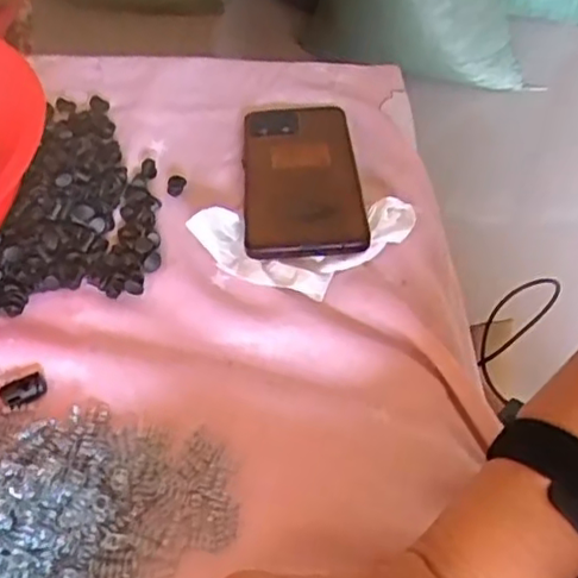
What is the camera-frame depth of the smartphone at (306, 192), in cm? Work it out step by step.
Edge pixels: (306, 107), (306, 257)
Real size parallel to the image plane ≈ 10.3 cm
Apparent size = 257 − 107 = 150 px
Focal length ≈ 720 px
Distance = focal length × real size / apparent size = 720 × 10.3 / 150 = 49.4 cm
